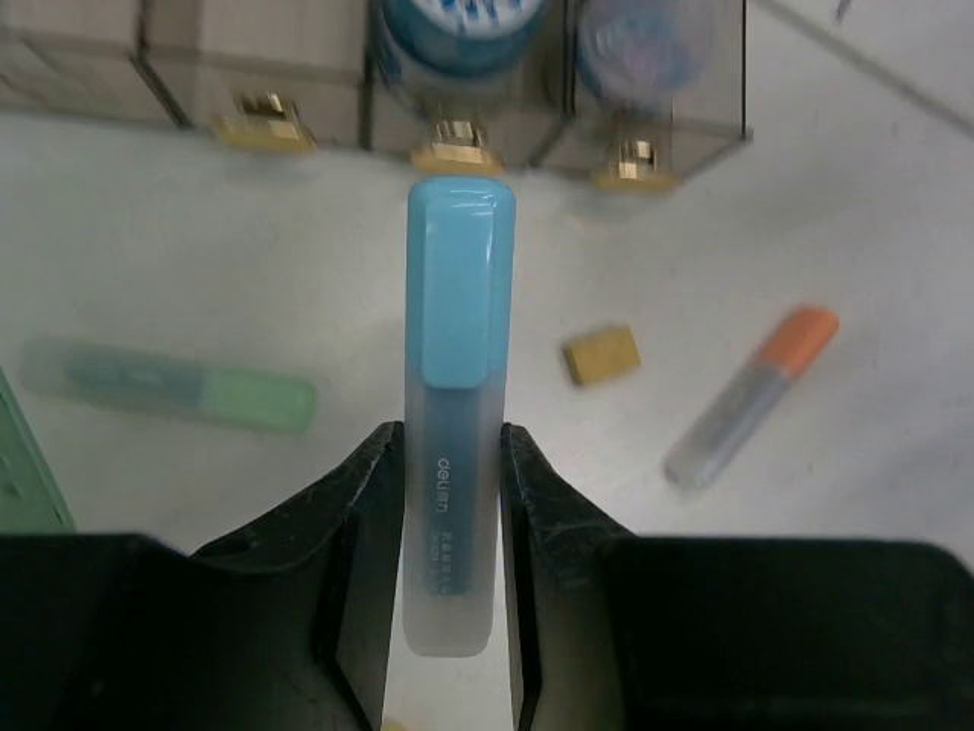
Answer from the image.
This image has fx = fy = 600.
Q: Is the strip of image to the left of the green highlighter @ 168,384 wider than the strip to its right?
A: No.
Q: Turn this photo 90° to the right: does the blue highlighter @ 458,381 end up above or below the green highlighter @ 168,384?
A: Below.
